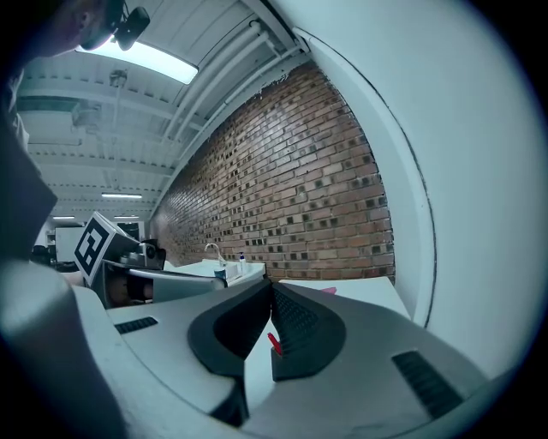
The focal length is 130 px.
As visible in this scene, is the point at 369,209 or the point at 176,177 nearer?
the point at 369,209

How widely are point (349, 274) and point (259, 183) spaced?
877mm

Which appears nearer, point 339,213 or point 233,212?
point 339,213

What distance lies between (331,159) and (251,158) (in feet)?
2.179

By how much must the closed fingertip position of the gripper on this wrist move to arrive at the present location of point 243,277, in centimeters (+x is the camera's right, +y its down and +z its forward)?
(-19.1, 32.3, 66.4)

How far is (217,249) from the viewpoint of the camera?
46.65 inches

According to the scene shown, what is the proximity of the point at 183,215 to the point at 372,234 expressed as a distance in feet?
7.852

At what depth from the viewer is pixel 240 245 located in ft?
3.633

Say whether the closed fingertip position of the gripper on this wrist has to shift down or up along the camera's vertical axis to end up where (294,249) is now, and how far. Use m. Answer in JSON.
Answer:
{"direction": "down", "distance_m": 0.147}

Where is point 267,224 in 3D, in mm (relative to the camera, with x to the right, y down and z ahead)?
(-52, 43, 942)

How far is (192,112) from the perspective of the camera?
1.175 metres

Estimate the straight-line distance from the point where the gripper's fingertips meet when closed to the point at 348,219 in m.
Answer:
0.680

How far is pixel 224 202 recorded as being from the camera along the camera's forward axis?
1.233 m

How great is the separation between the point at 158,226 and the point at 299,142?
15.169 feet

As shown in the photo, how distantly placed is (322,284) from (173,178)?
3238 millimetres

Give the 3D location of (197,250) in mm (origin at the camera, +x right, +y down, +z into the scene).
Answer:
(-1060, 445, 1595)

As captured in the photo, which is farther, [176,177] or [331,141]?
[176,177]

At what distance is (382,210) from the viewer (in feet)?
1.801

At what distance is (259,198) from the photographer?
98.8 cm

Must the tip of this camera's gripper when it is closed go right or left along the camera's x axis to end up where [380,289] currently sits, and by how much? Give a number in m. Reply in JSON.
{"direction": "right", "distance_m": 0.447}

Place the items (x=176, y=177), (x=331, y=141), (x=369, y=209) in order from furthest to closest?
(x=176, y=177) > (x=331, y=141) > (x=369, y=209)

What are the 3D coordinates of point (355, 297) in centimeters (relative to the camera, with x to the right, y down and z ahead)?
(32.4, 31.5, 42.1)

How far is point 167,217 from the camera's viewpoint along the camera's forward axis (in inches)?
100.16

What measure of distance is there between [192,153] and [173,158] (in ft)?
2.906

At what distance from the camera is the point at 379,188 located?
0.554m

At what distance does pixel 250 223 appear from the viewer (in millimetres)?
1038

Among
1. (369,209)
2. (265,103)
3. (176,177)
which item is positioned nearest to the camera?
(369,209)
